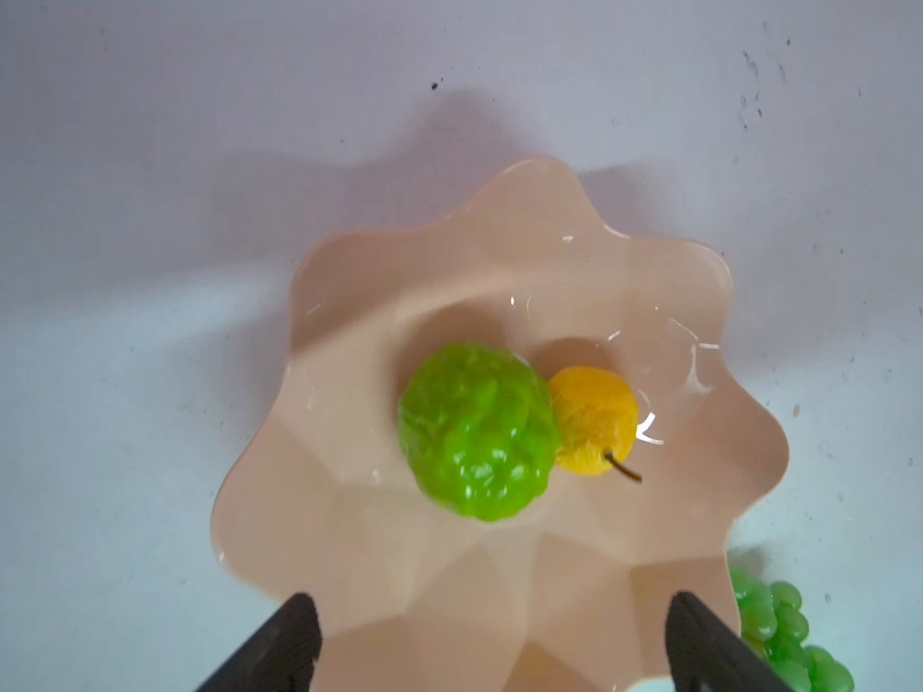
(1) Does the bumpy green ball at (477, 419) measure more than 14 centimeters in width?
Solution: Nope.
(2) Measured from the camera's view, what's the offset of the yellow lemon-like fruit at (592, 395) from the fruit bowl at (494, 627) in left/right, up/down and forward/back? No need to be exact.
Solution: Right 5 centimeters, up 11 centimeters, back 2 centimeters.
(3) Considering only the vertical axis of the image, is the bumpy green ball down or up from the fruit bowl at (494, 627)?
Solution: Up.
